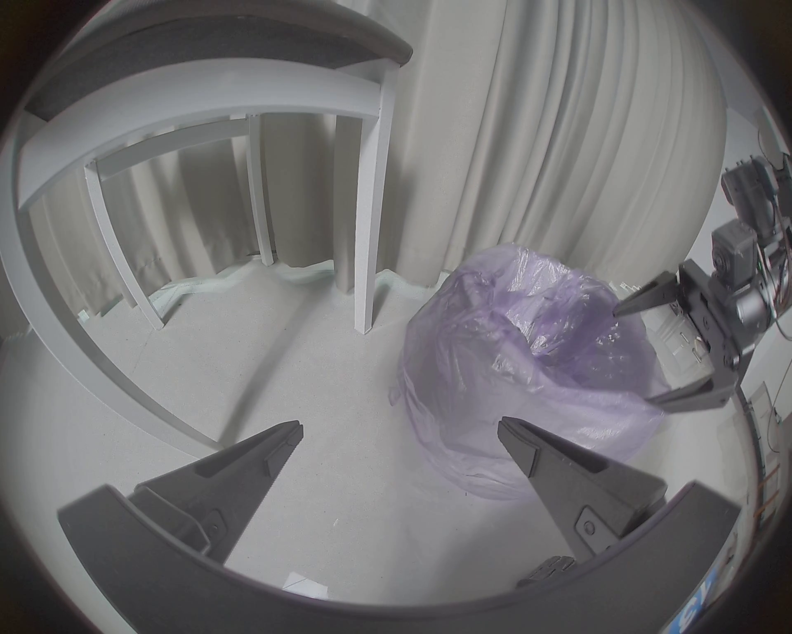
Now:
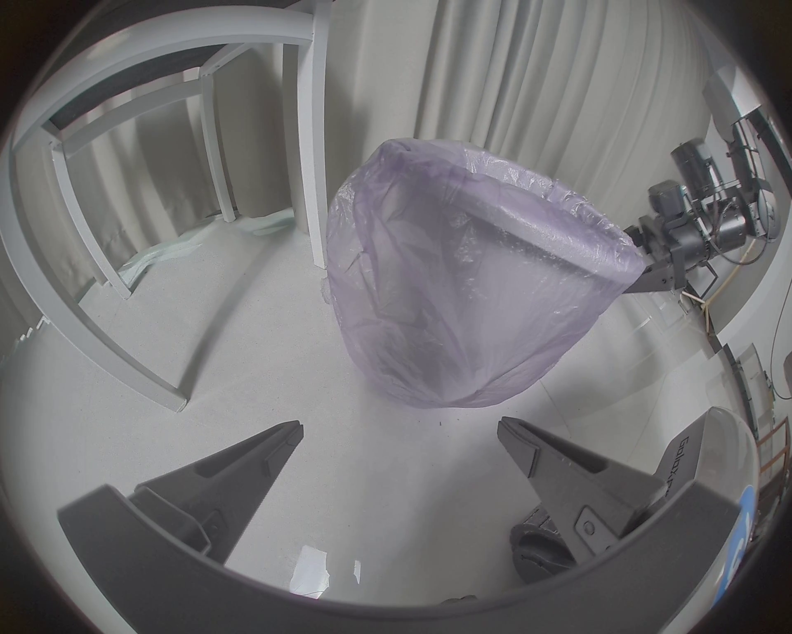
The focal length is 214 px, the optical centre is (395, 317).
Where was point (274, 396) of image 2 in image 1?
[317, 461]
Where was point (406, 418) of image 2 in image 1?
[437, 488]
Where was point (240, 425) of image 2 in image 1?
[283, 485]
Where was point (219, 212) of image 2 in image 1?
[257, 253]
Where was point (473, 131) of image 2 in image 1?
[511, 205]
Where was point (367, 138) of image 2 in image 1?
[412, 205]
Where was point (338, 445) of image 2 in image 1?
[376, 510]
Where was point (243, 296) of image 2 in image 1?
[284, 353]
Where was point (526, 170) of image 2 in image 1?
[566, 271]
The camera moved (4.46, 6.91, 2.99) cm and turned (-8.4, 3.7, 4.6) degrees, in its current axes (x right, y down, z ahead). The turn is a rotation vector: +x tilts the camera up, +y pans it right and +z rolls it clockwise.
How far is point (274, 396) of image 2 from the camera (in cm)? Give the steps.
Match in image 1: (317, 461)
Lens distortion: too large to triangulate
Estimated depth ~ 24.0 cm
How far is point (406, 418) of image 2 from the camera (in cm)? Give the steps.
Match in image 1: (437, 488)
Lens distortion: too large to triangulate
Estimated depth ~ 24.8 cm
